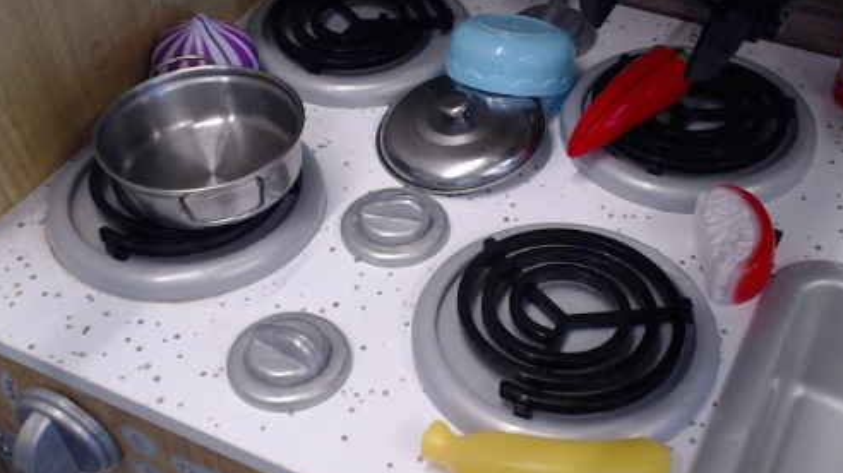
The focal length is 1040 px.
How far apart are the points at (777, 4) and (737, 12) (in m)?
0.015
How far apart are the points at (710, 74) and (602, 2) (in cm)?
5.7
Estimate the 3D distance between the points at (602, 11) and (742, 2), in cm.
7.3
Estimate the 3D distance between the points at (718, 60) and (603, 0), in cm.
5.9
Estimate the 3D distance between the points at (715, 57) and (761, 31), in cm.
2.3
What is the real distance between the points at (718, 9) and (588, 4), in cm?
6.5
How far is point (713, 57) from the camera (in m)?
0.440
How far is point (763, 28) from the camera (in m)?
0.422
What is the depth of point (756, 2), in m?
0.412
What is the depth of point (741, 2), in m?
0.415
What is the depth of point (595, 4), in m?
0.458
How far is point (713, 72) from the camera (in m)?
0.451
